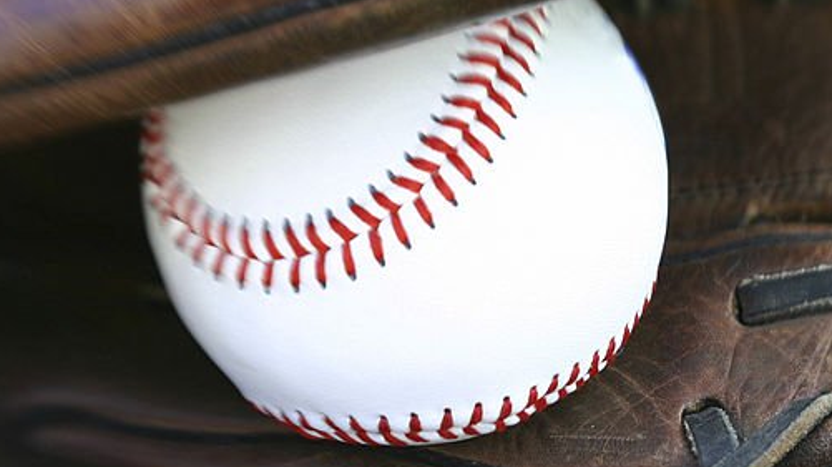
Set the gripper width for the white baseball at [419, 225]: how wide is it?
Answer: 2.9 inches
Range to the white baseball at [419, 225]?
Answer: 8.9 inches
